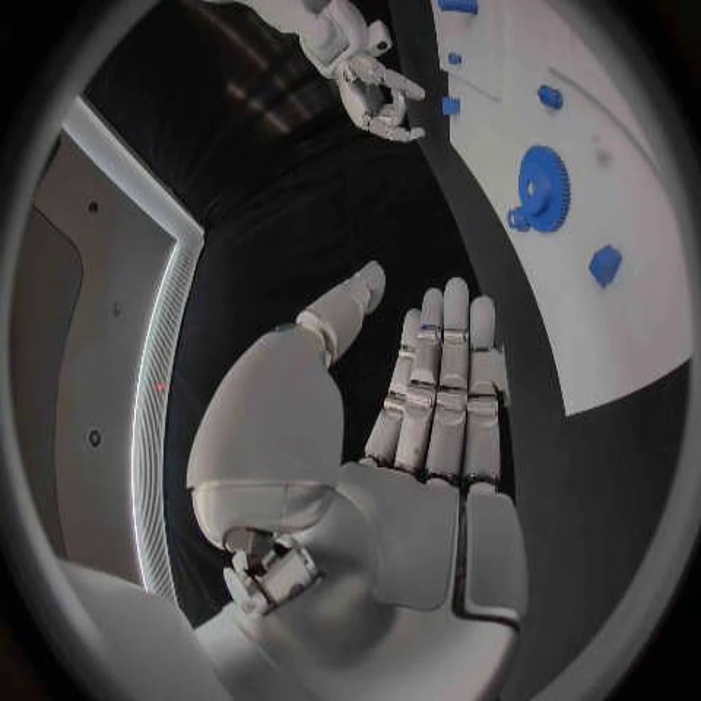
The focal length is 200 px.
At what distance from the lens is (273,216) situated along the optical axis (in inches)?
40.88

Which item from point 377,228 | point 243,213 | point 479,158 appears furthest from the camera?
point 243,213

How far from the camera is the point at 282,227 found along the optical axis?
3.220 ft

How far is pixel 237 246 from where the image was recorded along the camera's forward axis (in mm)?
1115

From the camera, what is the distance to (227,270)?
3.575 ft

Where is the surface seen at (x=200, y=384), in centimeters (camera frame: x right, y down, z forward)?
(-85.3, 15.3, 92.0)

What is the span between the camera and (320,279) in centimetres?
79.7

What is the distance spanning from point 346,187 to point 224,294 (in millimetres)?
851

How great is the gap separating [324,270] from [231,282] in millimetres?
652

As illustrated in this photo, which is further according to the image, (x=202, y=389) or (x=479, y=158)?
(x=202, y=389)

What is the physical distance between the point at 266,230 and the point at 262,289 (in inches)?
13.90

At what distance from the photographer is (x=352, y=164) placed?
3.030ft

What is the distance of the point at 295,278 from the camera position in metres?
0.850

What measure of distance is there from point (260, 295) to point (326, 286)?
37.2 centimetres

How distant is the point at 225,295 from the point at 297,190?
657 millimetres

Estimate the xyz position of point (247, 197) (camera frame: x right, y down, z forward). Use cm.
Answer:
(-82.9, -95.4, 126.1)

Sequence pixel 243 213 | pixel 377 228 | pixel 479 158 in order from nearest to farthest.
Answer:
1. pixel 479 158
2. pixel 377 228
3. pixel 243 213

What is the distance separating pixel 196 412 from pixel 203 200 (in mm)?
1335

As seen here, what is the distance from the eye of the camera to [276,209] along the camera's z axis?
104.8cm

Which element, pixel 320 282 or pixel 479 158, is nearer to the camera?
pixel 479 158

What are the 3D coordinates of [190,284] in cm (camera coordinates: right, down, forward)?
(-137.0, -44.8, 131.6)

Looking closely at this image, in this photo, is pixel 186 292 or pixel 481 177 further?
pixel 186 292

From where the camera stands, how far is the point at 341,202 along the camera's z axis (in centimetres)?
87.2
